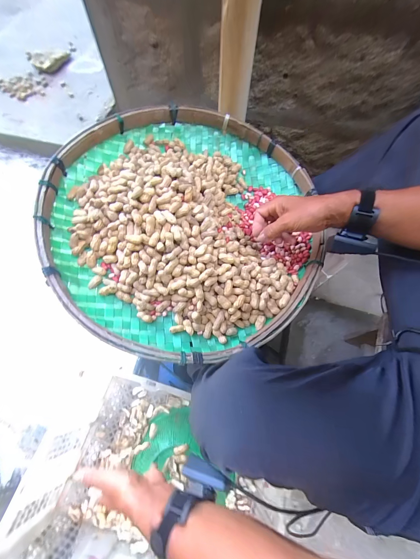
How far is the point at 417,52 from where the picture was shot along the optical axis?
20.02 inches

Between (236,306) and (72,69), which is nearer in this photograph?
(236,306)

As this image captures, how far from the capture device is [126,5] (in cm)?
51.0

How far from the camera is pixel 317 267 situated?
0.474 m

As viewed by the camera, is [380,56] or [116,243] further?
[380,56]

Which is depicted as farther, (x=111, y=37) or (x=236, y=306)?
(x=111, y=37)

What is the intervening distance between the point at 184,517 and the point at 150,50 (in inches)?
35.66

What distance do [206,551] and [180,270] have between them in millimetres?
367

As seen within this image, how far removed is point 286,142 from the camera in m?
0.735

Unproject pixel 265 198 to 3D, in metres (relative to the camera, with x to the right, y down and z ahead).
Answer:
(0.134, -0.196, 0.571)

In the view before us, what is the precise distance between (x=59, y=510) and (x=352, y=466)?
2.169 feet

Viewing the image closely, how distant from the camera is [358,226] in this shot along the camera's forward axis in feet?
1.232

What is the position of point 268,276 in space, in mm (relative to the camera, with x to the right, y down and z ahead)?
(121, -7, 491)

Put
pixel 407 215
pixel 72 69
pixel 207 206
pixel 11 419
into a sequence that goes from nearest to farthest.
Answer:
pixel 407 215, pixel 207 206, pixel 11 419, pixel 72 69

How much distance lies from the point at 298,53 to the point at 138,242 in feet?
1.915

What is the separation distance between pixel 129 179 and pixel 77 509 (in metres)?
0.746

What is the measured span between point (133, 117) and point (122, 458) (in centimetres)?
79.4

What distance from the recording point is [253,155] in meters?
0.595

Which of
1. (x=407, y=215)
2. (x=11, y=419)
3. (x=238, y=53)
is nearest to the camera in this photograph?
(x=407, y=215)

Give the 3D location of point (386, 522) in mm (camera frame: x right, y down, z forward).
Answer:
(196, 270, 262)

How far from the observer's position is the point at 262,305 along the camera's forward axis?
45.5 cm

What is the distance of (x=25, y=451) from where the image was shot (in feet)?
2.176

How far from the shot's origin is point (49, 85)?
40.91 inches
